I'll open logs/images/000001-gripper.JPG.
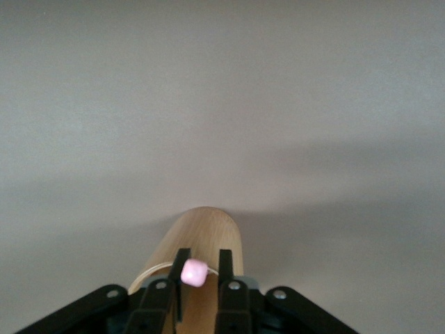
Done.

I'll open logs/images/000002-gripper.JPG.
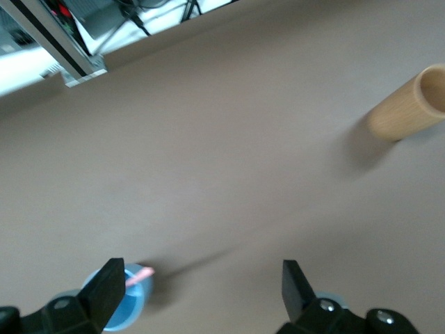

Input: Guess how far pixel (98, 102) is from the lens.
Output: about 51.6 cm
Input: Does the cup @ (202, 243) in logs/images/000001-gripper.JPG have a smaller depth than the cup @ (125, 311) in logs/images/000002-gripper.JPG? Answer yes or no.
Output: yes
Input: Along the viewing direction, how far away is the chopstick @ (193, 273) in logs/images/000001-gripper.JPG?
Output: about 13.1 cm
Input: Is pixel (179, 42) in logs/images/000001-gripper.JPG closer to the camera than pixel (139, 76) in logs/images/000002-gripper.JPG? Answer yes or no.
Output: yes
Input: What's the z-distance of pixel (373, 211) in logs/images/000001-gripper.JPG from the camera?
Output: about 28.6 cm
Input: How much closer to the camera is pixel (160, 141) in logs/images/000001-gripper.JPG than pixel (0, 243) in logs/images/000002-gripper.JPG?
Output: 17.8 cm
